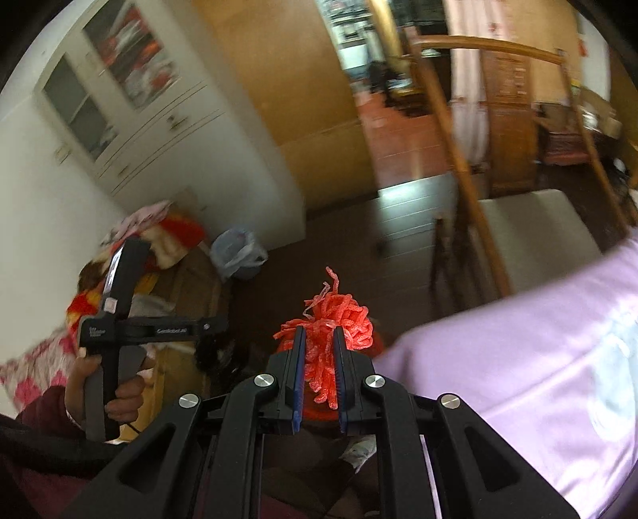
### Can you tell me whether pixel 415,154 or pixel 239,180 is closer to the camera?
pixel 239,180

